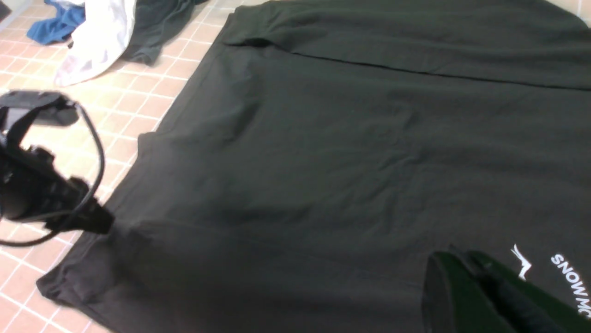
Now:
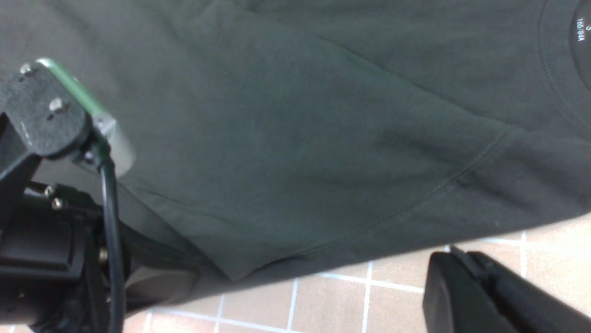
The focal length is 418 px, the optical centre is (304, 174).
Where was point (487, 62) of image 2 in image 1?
out of view
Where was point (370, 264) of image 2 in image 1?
out of view
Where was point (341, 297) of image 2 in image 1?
out of view
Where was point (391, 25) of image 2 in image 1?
[550, 192]
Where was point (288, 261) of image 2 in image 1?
out of view
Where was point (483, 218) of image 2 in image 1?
out of view
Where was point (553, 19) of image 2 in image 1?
out of view
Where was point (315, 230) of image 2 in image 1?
out of view
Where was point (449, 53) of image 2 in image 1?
out of view
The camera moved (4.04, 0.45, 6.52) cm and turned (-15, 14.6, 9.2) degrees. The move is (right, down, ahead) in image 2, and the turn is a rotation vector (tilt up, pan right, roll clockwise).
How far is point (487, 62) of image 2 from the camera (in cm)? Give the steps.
Same point in image 1: out of view, so can't triangulate
Estimated depth ≈ 30.9 cm
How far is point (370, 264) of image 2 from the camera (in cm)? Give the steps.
Same point in image 1: out of view, so can't triangulate
Estimated depth ≈ 27.9 cm
